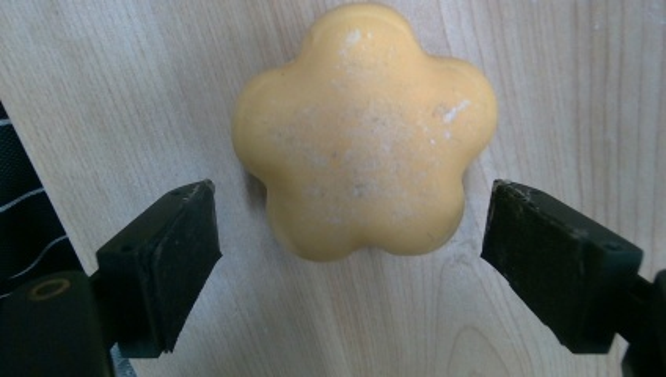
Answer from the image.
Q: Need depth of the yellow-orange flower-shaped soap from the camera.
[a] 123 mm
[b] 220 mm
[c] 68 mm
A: c
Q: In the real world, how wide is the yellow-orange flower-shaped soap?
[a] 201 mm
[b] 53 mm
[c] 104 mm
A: b
